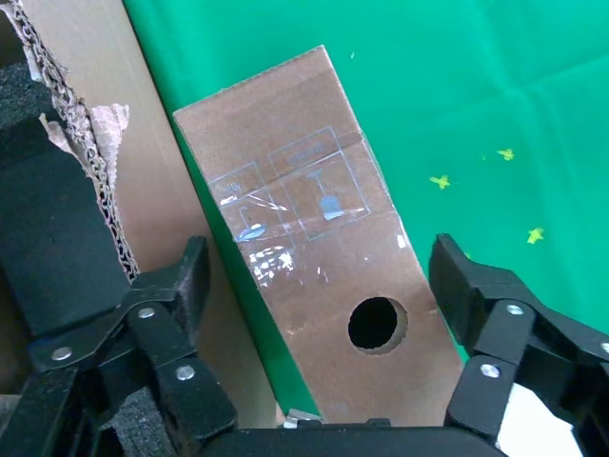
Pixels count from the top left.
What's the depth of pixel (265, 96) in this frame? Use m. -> Approx. 0.131m
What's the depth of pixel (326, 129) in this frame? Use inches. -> Approx. 5.2in
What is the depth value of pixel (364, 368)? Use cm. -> Approx. 14.2cm
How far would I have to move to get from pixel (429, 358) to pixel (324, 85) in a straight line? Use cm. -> Approx. 9.9cm
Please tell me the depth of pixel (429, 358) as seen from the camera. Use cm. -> Approx. 14.4cm
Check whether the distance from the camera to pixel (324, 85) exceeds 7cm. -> Yes
